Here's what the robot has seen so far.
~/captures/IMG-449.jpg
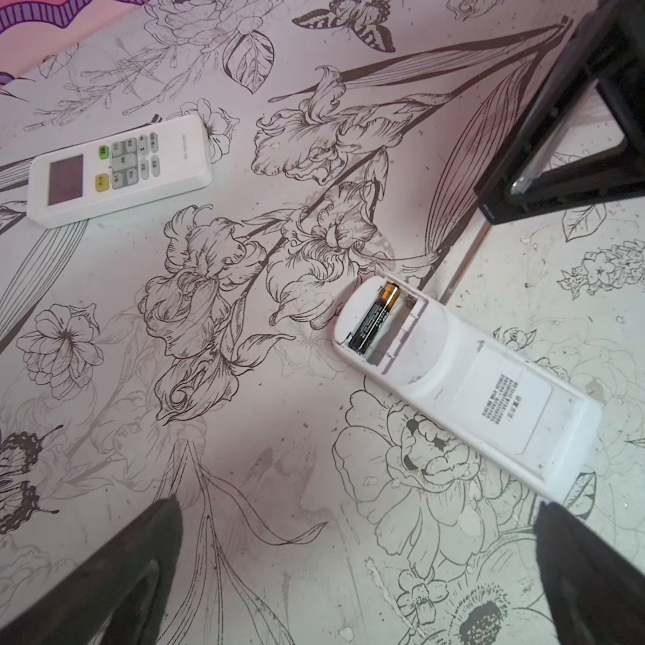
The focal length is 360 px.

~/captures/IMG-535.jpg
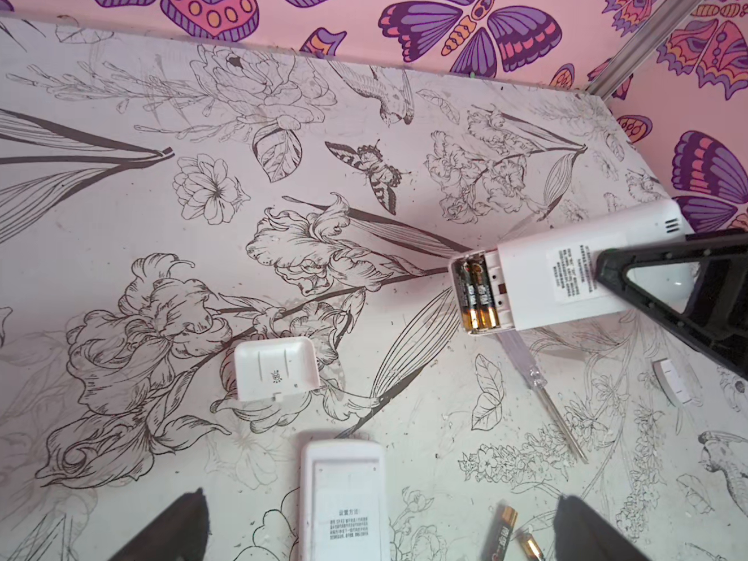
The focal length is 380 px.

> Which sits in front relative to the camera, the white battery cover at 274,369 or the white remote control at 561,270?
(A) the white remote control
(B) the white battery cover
A
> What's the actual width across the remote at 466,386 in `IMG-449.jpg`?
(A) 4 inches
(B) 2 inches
B
